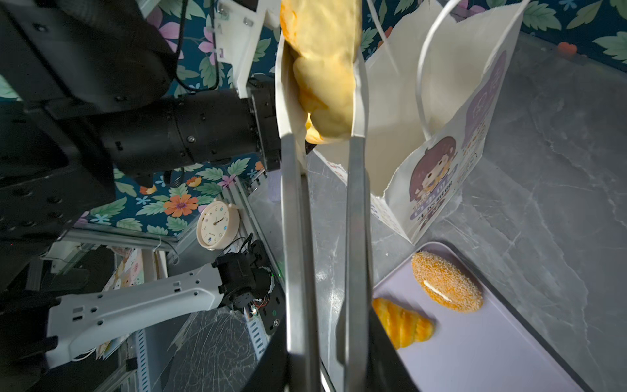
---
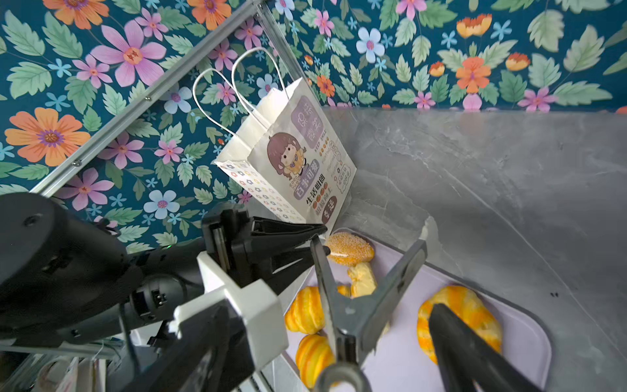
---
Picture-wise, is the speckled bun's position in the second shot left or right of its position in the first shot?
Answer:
left
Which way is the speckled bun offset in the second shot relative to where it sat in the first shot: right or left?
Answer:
left
